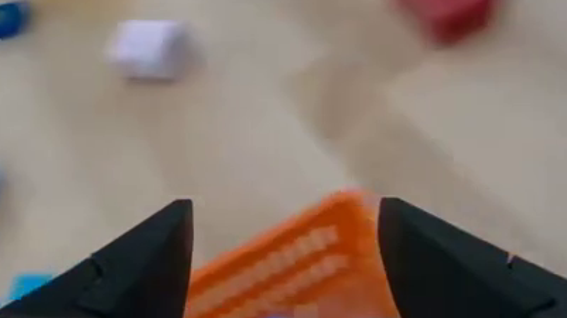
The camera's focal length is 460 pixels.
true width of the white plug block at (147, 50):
5.5cm
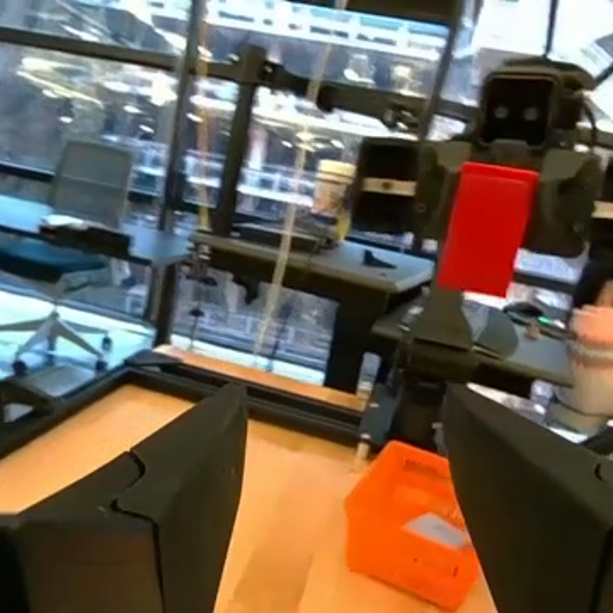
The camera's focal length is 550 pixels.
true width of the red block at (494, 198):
3.5cm
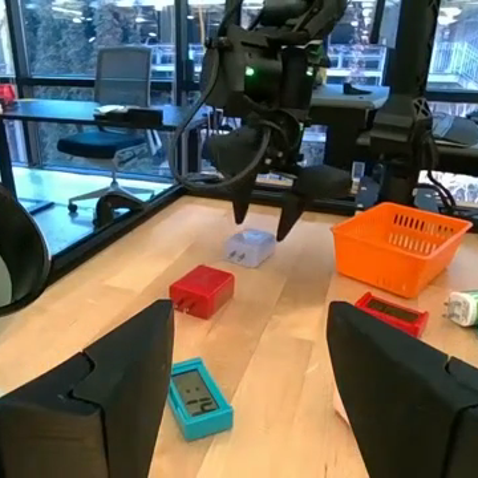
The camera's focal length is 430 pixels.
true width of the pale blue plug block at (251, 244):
5.9cm
